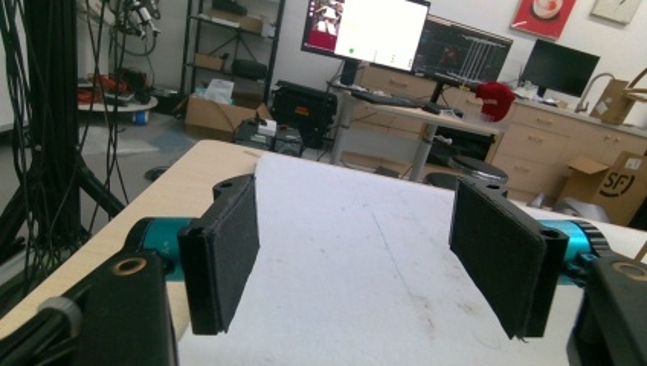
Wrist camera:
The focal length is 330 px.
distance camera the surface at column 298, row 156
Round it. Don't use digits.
One hundred eighty centimetres

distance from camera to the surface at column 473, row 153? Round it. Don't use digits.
Two hundred ninety-seven centimetres

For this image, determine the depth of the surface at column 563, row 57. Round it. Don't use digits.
Three hundred six centimetres

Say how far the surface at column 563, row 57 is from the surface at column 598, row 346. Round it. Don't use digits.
Three hundred ninety centimetres

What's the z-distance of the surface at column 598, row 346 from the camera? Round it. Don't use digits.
Six centimetres

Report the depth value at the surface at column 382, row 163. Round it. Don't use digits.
Two hundred eighty centimetres

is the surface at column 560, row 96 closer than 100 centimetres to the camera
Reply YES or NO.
NO

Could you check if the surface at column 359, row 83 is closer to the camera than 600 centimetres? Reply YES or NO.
YES

